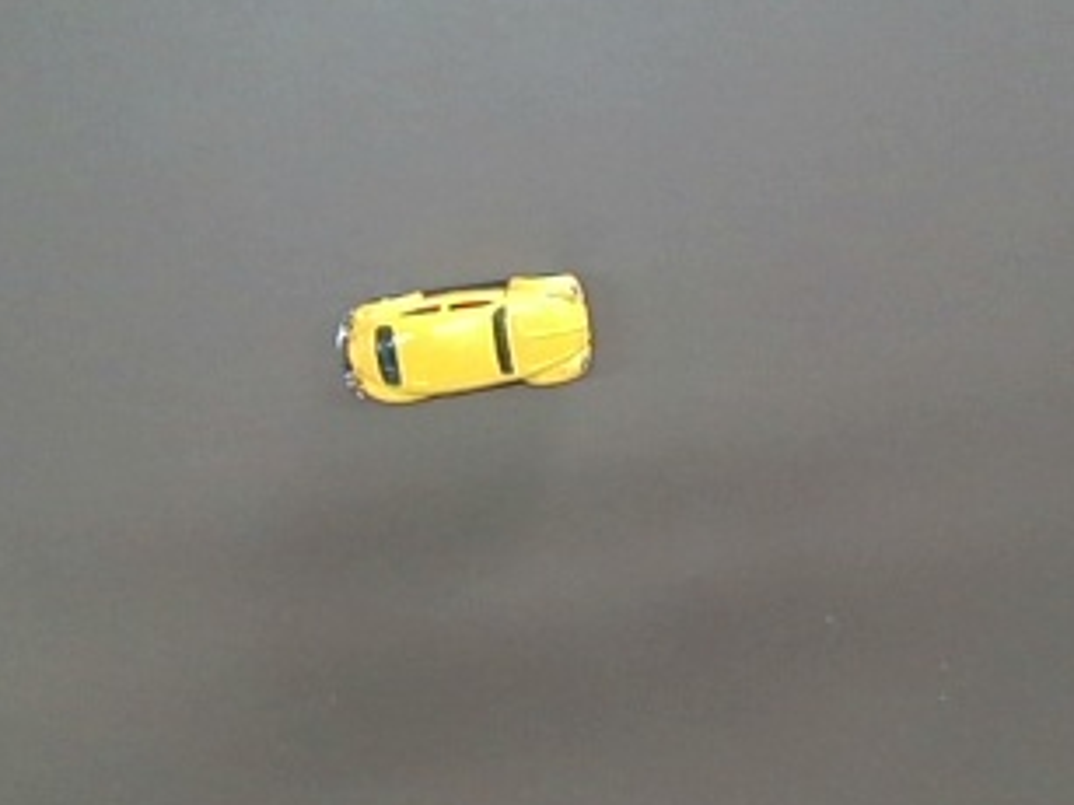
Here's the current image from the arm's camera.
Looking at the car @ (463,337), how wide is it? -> I'd say 44 mm.
